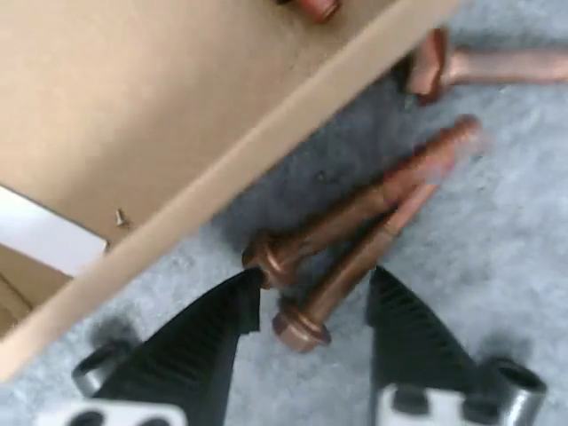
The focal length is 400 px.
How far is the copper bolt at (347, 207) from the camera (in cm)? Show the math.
Real size ≈ 7.5 cm
Opposite edges: (261, 267), (476, 118)
Size in pixels = √((476 − 261)² + (267 − 118)²) = 262 px
Distance from the camera = focal length × real size ÷ size in pixels = 400 × 7.5 ÷ 262 = 11.5 cm
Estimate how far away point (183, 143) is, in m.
0.119
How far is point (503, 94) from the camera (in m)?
0.115
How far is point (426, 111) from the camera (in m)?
0.116
